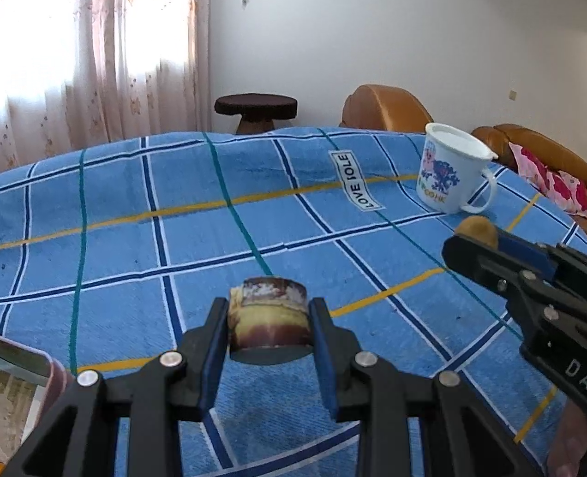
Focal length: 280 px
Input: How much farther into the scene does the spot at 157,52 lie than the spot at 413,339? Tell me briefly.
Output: About 1174 millimeters.
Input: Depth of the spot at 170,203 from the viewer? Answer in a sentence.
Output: The spot at 170,203 sits about 265 millimeters away.
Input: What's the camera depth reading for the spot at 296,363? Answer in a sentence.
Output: It's 159 millimeters away.
